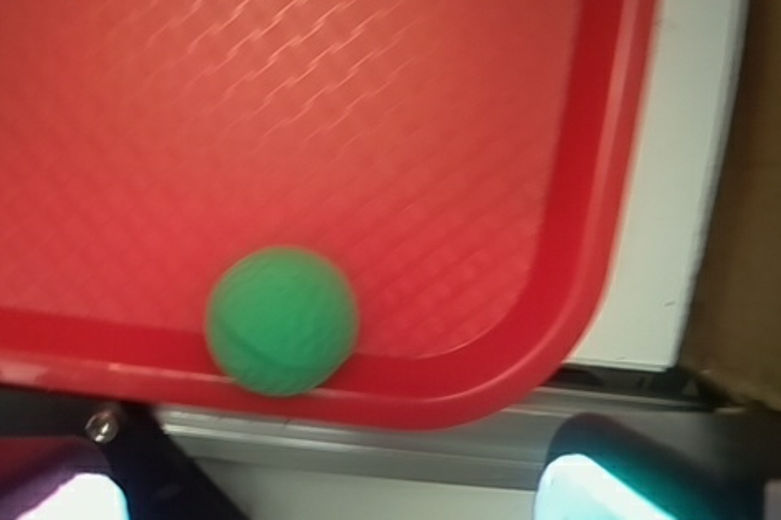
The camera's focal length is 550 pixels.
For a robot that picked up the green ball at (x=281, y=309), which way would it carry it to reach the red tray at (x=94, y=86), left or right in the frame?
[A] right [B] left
B
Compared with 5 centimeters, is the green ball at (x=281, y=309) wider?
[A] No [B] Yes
A
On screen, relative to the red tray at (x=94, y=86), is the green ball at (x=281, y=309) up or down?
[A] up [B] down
B
